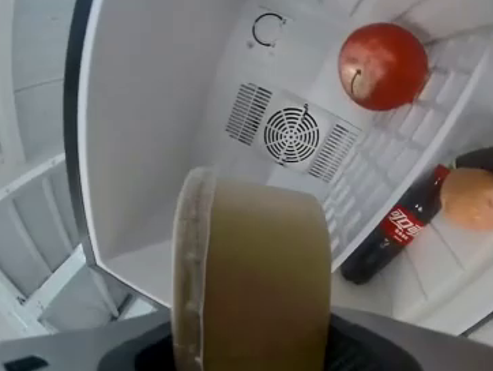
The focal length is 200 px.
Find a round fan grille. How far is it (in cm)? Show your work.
Pixel: (292, 135)
Edges: (264, 135), (319, 135)
Span in the image = 319 - 264 = 55 px
True span ≈ 7.9 cm
Depth = focal length · true span / span in the image = 200 · 7.9 / 55 = 28.7 cm
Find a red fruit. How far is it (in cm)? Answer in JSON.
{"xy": [383, 60], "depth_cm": 12.7}
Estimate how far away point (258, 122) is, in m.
0.295
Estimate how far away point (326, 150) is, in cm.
29.0
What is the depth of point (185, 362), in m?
0.067
